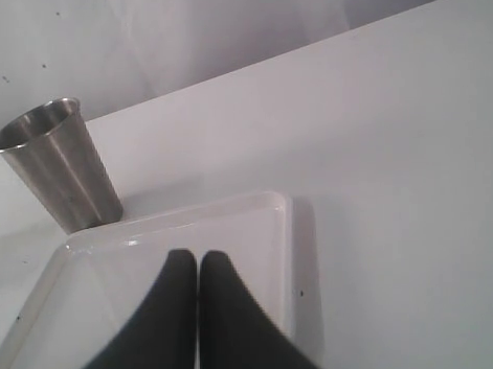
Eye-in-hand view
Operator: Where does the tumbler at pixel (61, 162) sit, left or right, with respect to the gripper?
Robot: left
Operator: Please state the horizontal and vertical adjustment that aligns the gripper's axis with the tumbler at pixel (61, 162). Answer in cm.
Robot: left 11.3 and down 8.6
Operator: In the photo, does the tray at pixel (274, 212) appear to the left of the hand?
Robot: No.
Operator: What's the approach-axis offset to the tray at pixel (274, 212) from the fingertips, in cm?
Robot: 28.1
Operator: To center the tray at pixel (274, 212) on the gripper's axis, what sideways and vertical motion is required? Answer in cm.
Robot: right 7.1 and down 11.1
